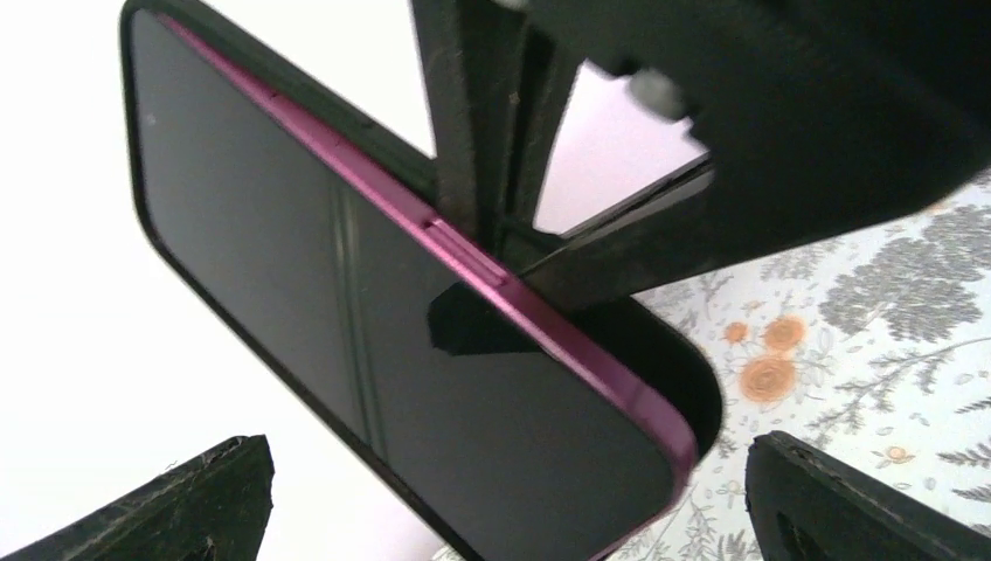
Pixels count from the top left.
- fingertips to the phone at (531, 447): 0.6 centimeters
